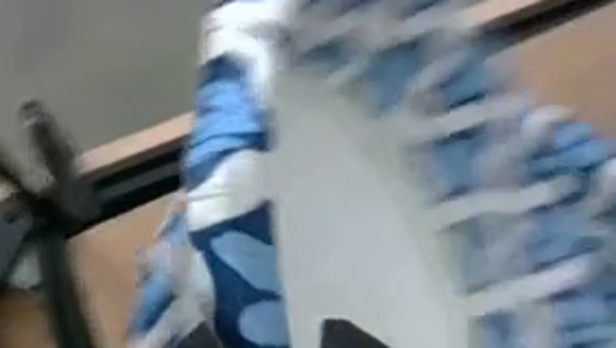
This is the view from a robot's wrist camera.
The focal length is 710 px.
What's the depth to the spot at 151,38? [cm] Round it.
143
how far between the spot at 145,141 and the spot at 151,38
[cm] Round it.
111
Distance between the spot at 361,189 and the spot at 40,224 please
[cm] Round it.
22
